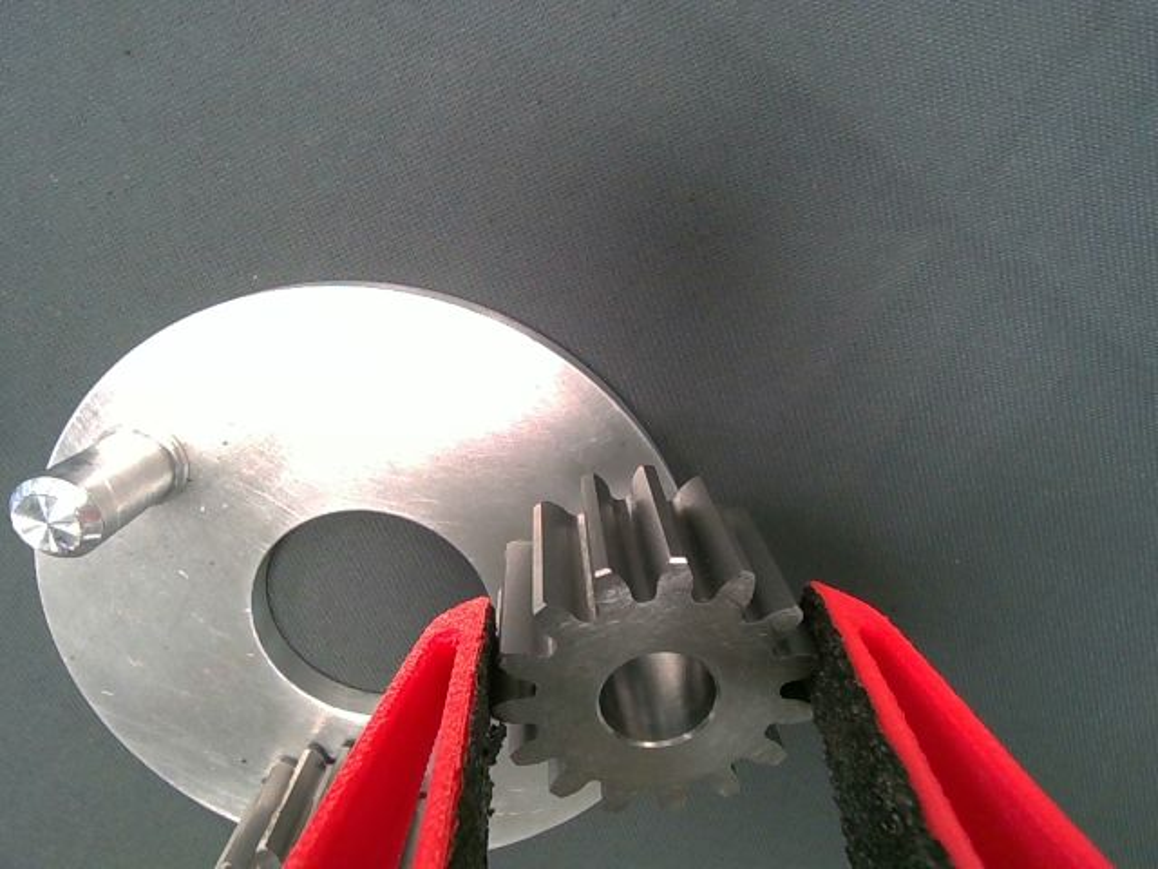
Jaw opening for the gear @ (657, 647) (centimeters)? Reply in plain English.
The estimated width of the gear @ (657, 647) is 3.9 cm.
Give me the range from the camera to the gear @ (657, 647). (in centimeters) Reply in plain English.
The camera is separated from the gear @ (657, 647) by 8.4 cm.
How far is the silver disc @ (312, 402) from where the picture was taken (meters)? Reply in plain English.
The depth of the silver disc @ (312, 402) is 0.128 m.
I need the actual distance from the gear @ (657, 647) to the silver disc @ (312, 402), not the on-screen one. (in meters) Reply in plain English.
The gear @ (657, 647) and the silver disc @ (312, 402) sit about 0.080 m from each other.
